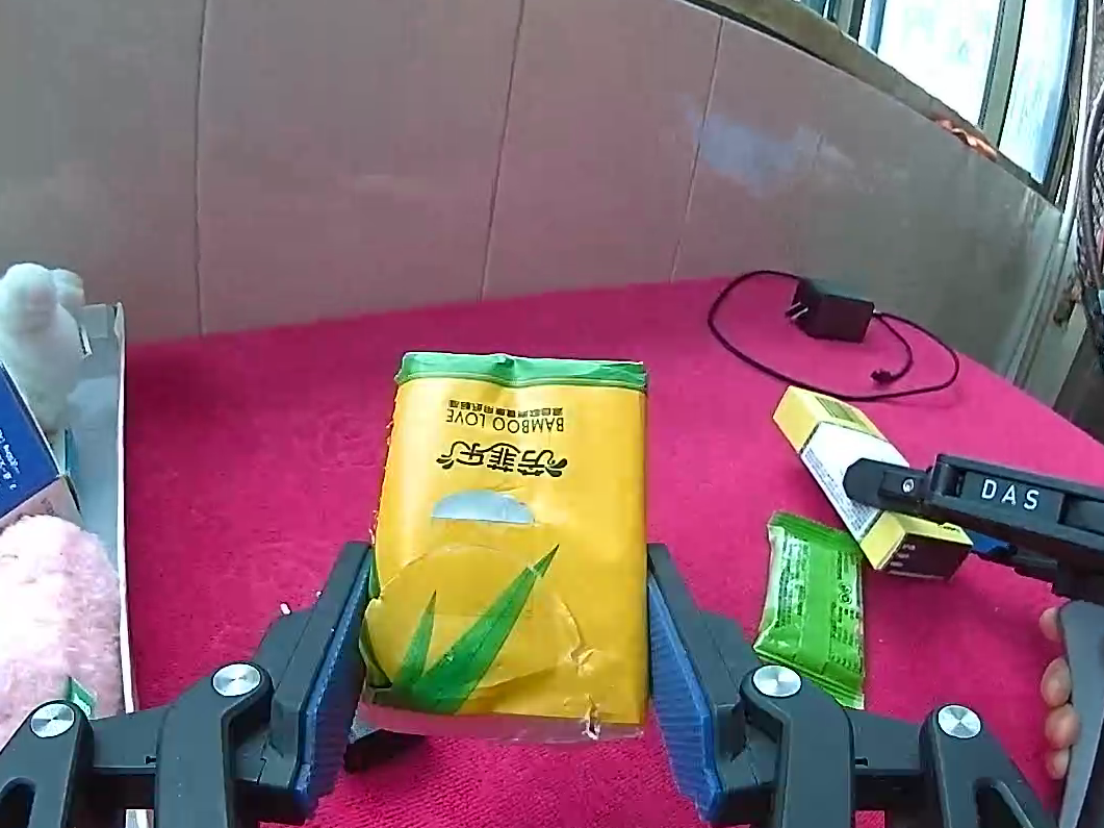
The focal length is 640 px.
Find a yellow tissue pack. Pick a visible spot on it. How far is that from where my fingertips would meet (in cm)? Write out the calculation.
Where the fingertips would meet: pixel (501, 577), depth ≈ 13.1 cm
Yellow tissue pack: pixel (507, 618), depth ≈ 10.0 cm
Ahead = object depth - fingertip depth = 10.0 - 13.1 = -3.1 cm
Right of the fingertips ≈ 0.1 cm
Down from the fingertips ≈ -0.1 cm
Straight-line distance = √(ahead² + right² + down²) = √((-3.1)² + 0.1² + (-0.1)²) = 3.1 cm
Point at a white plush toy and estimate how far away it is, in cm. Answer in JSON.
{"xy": [16, 322], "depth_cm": 18.0}
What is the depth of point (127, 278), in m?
0.315
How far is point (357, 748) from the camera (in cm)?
15.0
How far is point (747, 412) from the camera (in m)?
0.369
